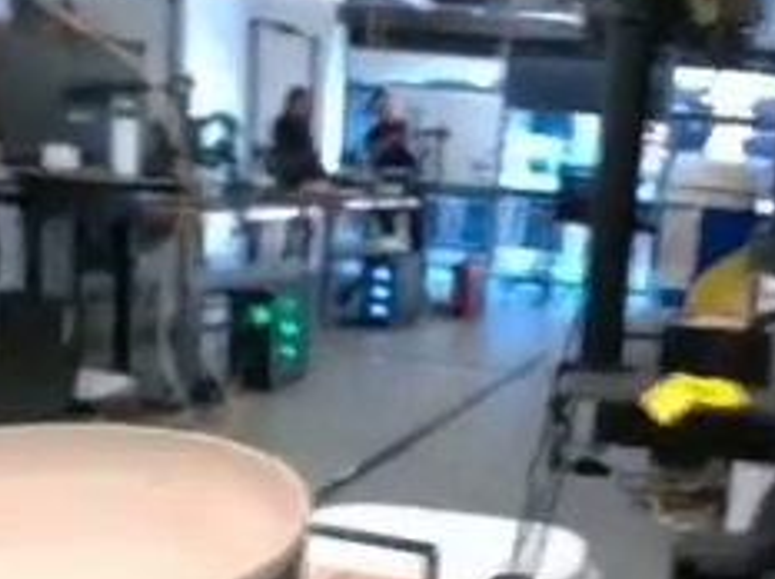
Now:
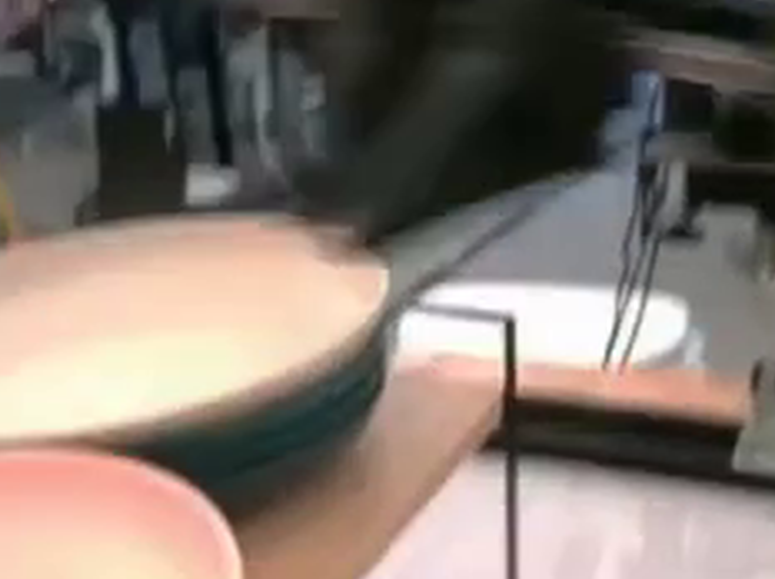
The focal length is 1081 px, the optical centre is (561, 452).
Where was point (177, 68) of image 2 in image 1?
[85, 271]
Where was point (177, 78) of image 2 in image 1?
[83, 280]
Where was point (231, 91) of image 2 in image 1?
[135, 298]
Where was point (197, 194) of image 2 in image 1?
[88, 392]
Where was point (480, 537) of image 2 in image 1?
out of view
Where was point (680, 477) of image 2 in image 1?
out of view
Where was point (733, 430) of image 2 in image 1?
out of view
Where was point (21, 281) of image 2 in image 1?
out of view
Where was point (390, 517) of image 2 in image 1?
out of view
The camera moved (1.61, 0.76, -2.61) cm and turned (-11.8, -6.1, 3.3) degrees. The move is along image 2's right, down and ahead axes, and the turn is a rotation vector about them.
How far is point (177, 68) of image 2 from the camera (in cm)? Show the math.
Same point in image 1: (85, 271)
Lens distortion: small
With the camera's turn undone = (85, 271) rotated by (11.8, 6.1, -3.3) degrees = (179, 69)
Shift in x = 179 - 177 = 2 px, too small to triangulate
Depth by eye: about 368.9 cm
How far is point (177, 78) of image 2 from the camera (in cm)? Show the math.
Same point in image 1: (83, 280)
Lens distortion: small
With the camera's turn undone = (83, 280) rotated by (11.8, 6.1, -3.3) degrees = (179, 79)
Shift in x = 179 - 177 = 2 px, too small to triangulate
Depth by eye: about 370.2 cm
